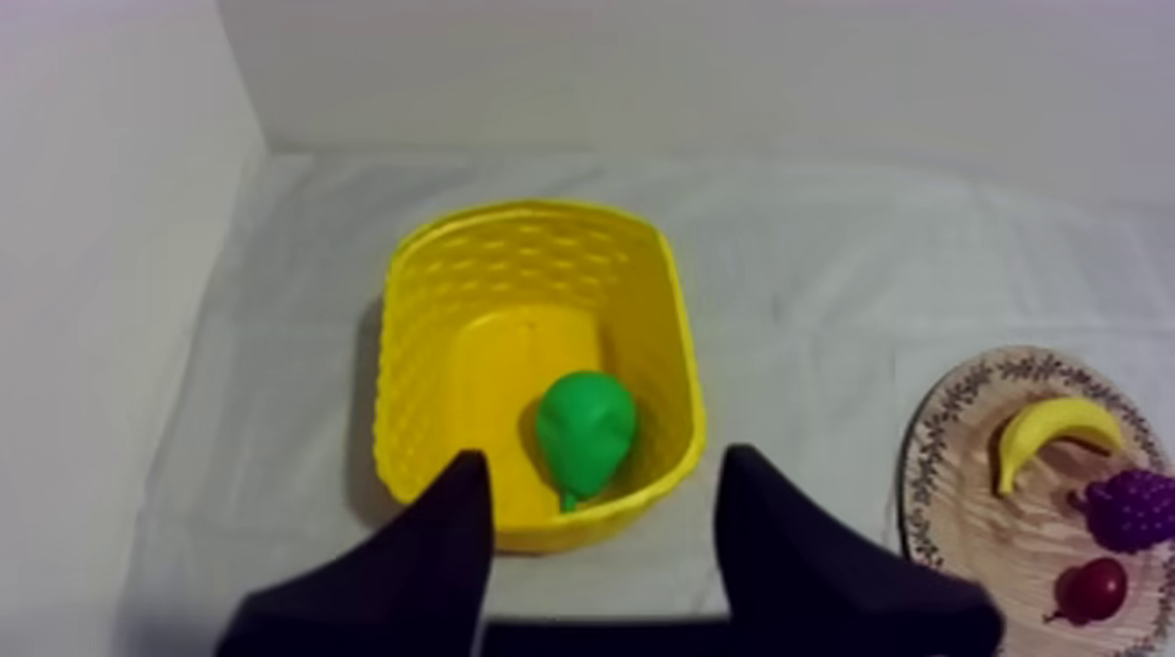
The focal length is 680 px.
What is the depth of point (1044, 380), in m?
0.519
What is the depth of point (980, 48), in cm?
53.4
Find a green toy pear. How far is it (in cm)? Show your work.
Position in the image: (584, 434)
Edges: (566, 376), (609, 485)
Apparent span = √((609 − 566)² + (485 − 376)²) = 117 px
True span ≈ 8.1 cm
Depth = focal length × true span ÷ apparent span = 680 × 8.1 ÷ 117 = 47.1 cm
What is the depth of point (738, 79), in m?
0.598
